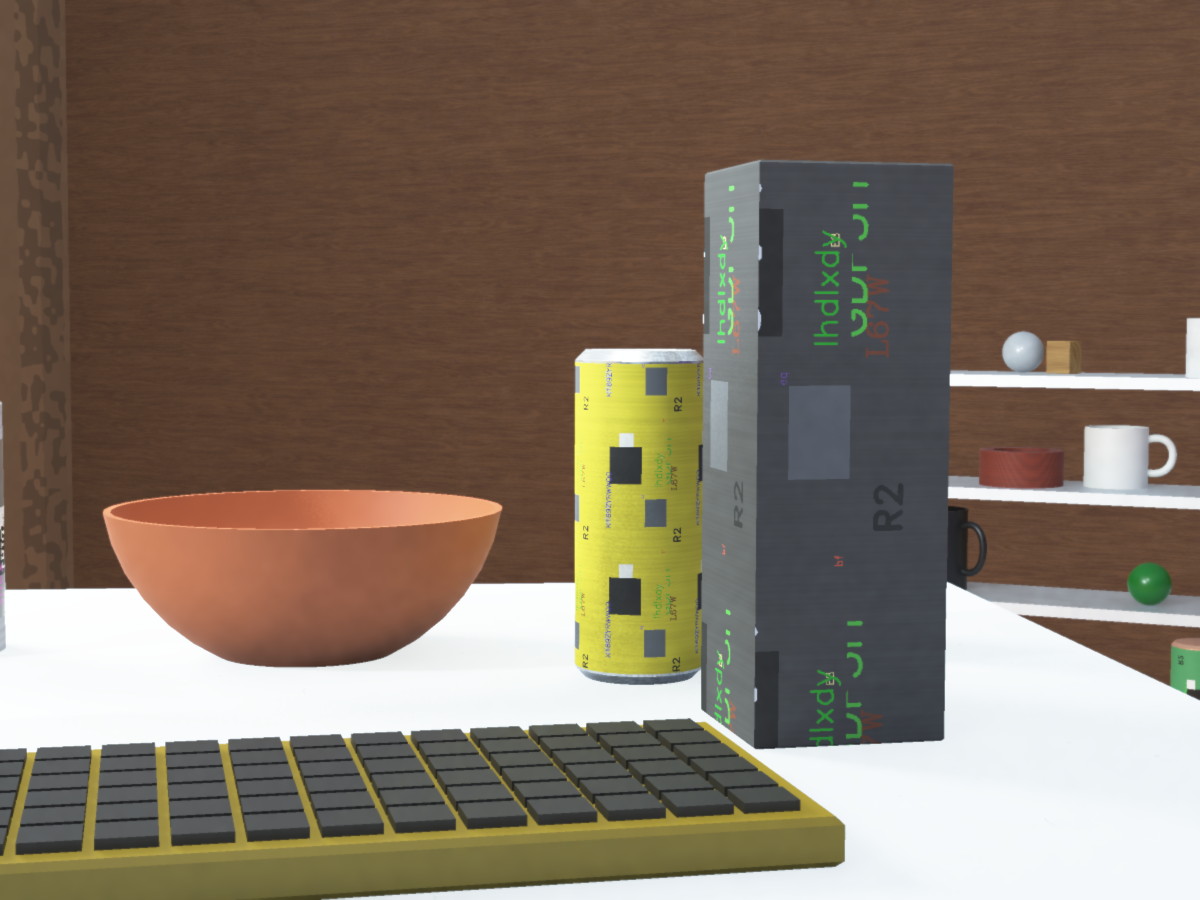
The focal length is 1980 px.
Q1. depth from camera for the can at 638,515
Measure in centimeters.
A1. The can at 638,515 sits about 78.5 cm away.

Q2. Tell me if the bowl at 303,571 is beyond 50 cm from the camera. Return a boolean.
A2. true

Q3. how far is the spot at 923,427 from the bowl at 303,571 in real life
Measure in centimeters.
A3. I get 25.7 cm.

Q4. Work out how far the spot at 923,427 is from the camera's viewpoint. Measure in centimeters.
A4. That's 68.3 cm.

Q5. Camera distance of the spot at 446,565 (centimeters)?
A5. Estimated at 81.8 cm.

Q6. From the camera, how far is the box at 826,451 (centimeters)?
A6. That's 67.6 cm.

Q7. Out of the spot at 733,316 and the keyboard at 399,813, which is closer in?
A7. It looks like the keyboard at 399,813 is nearer.

